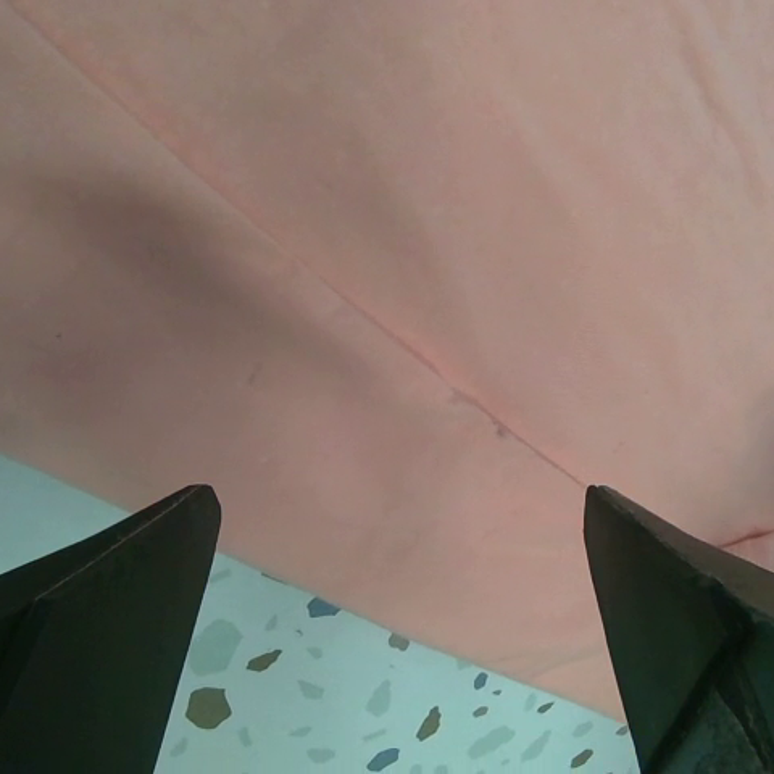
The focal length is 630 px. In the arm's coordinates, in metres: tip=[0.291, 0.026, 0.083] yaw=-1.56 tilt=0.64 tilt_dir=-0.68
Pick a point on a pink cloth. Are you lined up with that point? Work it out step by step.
Pink cloth: at (399, 273)
Going straight down, the gripper lands at: (310, 394)
Gap right in the picture ≈ 0.032 m
Gap up in the picture ≈ 0.038 m
Picture right, in the arm's axes = (cos(yaw), sin(yaw)) = (cos(-1.56), sin(-1.56)) = (0.011, -1.000)
Picture up, in the arm's axes = (-sin(yaw), cos(yaw)) = (1.000, 0.011)
Move = gap right × picture right + gap up × picture up = 0.032 × (0.011, -1.000) + 0.038 × (1.000, 0.011) = (0.038, -0.032) m
Target = tip + move = (0.291, 0.026) + (0.038, -0.032) = (0.329, -0.006) m
Length of the move = √(0.038² + (-0.032)²) = 0.050 m
Lined up (within 0.02 m)? 0.050 ≥ 0.02, so no
